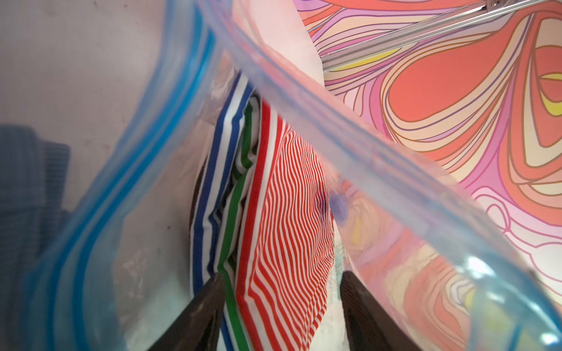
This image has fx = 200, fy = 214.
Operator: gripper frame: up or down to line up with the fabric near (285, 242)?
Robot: down
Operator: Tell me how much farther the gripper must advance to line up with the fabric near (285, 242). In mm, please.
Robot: 71 mm
